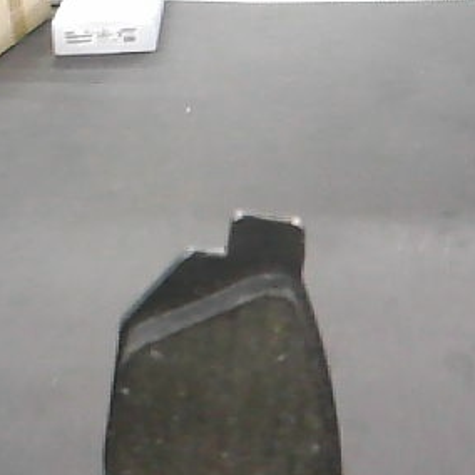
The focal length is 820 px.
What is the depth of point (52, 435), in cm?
49.9
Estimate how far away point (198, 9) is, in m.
1.237
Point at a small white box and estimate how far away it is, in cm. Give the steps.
Location: (111, 9)
Edges: (57, 10), (161, 10)
Apparent size = 161 - 57 = 104 px
True size ≈ 13.9 cm
Distance = focal length × true size / apparent size = 820 × 13.9 / 104 = 109.6 cm
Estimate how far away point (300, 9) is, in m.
1.213
